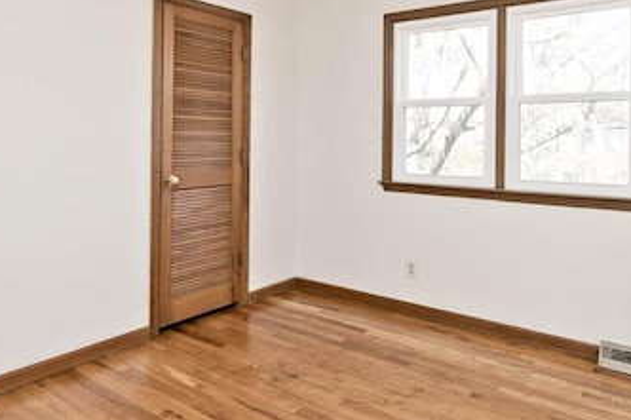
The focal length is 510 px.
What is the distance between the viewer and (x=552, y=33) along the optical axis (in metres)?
2.91

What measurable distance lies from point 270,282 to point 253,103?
1479 millimetres

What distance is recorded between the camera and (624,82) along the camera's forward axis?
264 centimetres

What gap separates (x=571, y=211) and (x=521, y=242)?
0.39 meters

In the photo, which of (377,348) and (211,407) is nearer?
(211,407)

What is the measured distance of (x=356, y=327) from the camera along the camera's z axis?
12.0ft

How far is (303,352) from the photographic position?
10.9 ft

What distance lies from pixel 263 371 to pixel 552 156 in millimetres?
2141

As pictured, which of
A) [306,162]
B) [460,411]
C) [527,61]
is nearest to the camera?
[460,411]

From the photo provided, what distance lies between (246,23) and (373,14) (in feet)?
3.28

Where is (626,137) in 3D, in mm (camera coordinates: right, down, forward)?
(1825, -416, 2688)

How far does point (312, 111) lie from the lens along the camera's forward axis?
4.35 metres

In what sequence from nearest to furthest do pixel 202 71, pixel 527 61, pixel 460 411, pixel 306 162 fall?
pixel 460 411
pixel 527 61
pixel 202 71
pixel 306 162

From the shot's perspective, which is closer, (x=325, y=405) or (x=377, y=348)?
(x=325, y=405)

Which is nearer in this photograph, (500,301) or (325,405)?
(325,405)

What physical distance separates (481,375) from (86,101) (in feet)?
9.07

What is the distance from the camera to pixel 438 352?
3.21 meters

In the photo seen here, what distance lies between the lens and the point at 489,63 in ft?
10.6

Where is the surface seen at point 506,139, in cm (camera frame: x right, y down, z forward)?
(127, -47, 317)

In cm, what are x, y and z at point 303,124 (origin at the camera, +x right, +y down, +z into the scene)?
(-8, -77, 445)

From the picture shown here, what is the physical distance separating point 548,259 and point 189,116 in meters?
2.60

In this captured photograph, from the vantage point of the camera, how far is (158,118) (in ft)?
11.5

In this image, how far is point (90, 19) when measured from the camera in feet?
10.2
